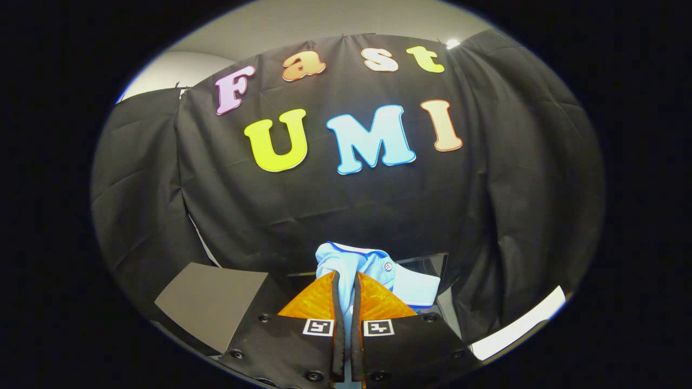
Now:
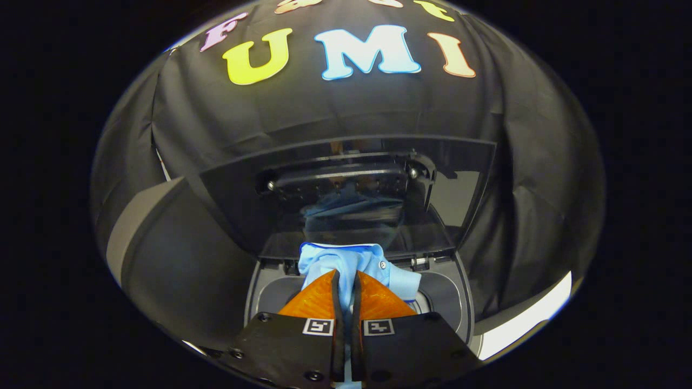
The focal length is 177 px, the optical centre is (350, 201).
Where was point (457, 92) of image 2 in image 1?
[446, 168]
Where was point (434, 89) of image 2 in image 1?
[427, 171]
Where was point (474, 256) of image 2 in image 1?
[474, 294]
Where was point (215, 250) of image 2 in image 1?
hidden
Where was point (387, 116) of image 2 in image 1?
[391, 203]
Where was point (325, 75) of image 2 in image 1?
[340, 170]
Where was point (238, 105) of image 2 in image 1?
[268, 191]
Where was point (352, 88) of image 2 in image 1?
[362, 181]
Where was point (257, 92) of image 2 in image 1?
[283, 180]
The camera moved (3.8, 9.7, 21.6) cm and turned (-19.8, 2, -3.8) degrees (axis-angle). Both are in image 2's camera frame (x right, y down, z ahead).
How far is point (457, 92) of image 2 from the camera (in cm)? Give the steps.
Same point in image 1: (446, 168)
Lens distortion: too large to triangulate
Depth by eye: about 47.2 cm
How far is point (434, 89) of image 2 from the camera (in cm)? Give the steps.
Same point in image 1: (427, 171)
Lens distortion: too large to triangulate
Depth by eye: about 48.0 cm
